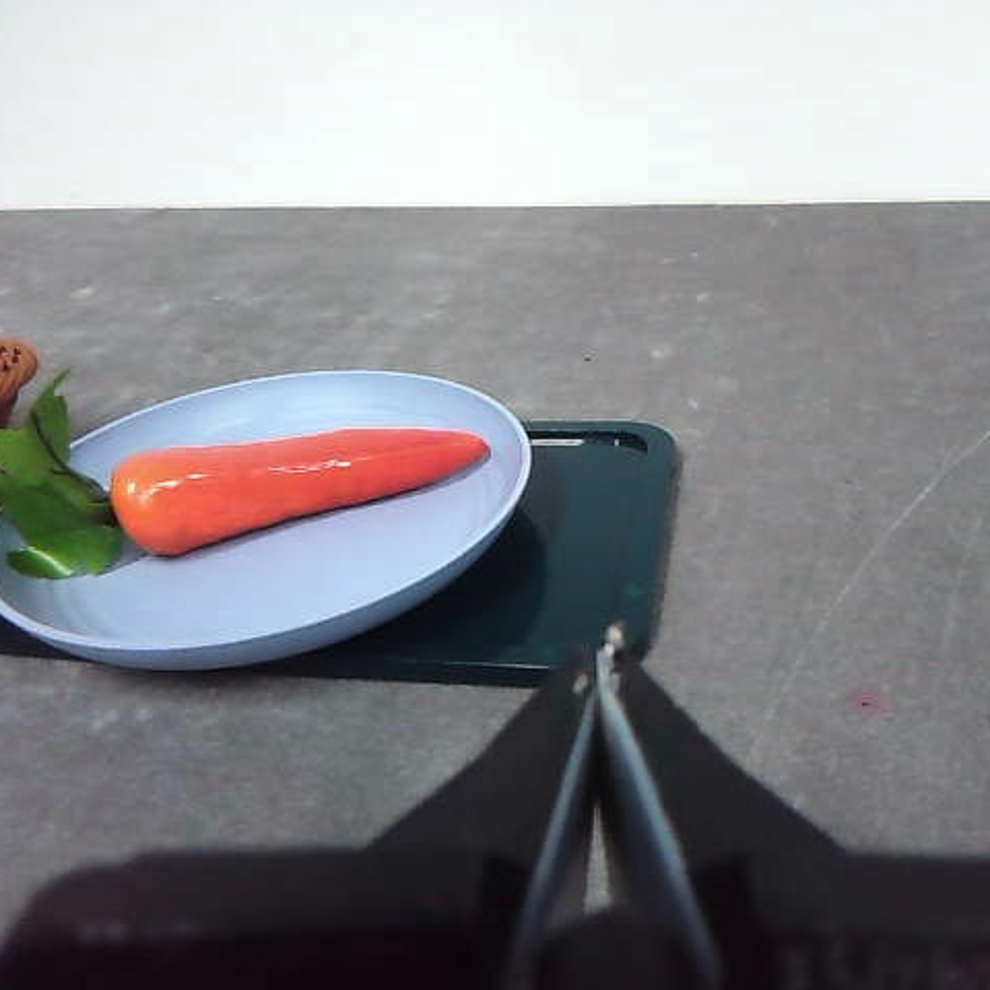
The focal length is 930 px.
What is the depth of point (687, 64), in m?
0.69
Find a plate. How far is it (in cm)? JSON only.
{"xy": [285, 588], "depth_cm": 33.6}
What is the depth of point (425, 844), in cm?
7.7
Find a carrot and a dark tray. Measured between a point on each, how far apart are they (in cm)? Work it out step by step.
Carrot: pixel (180, 500), depth ≈ 33.6 cm
Dark tray: pixel (574, 566), depth ≈ 34.7 cm
Offset across the image ≈ 14.4 cm
Depth offset = 34.7 - 33.6 = 1.1 cm
Straight-line distance = √(offset across the image² + depth offset²) = √(14.4² + 1.1²) = 14.4 cm
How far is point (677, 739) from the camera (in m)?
0.10
